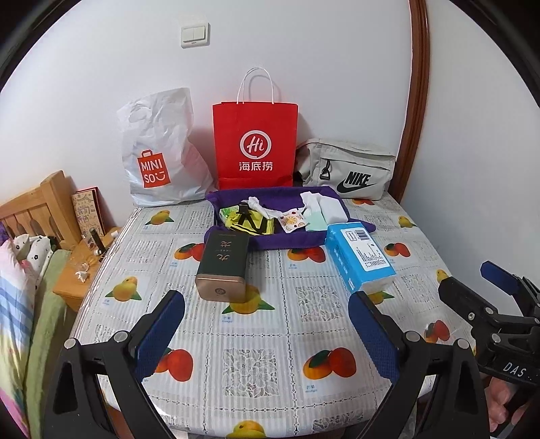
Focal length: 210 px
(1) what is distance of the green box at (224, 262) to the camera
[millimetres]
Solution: 333 millimetres.
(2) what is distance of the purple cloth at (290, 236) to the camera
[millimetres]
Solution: 433 millimetres.
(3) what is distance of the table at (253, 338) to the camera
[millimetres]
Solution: 295 millimetres.
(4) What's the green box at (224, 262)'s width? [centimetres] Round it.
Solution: 8 centimetres.
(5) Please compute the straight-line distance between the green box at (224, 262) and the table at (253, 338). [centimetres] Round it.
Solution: 13 centimetres.
